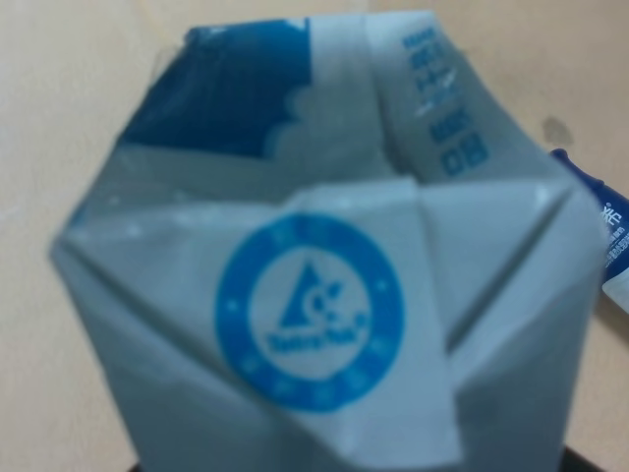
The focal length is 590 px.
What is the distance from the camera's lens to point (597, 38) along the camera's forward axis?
0.383m

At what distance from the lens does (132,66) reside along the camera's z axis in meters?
0.339

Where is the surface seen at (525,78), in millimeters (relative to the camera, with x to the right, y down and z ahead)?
(132, -100, 370)

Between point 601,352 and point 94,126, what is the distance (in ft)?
0.982

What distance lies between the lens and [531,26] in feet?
1.257

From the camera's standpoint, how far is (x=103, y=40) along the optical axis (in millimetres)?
342

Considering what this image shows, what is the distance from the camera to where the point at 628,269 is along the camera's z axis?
0.870 feet

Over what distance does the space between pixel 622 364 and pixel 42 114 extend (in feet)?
1.122

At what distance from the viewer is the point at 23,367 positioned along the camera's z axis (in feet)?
0.905

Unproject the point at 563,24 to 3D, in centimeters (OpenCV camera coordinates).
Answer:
(16.2, -13.8, 38.5)

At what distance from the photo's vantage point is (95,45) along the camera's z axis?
0.341m

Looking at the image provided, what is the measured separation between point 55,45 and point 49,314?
15.7cm

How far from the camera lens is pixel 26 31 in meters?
0.348

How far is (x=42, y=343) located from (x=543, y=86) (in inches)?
12.44

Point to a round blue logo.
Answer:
[310,311]
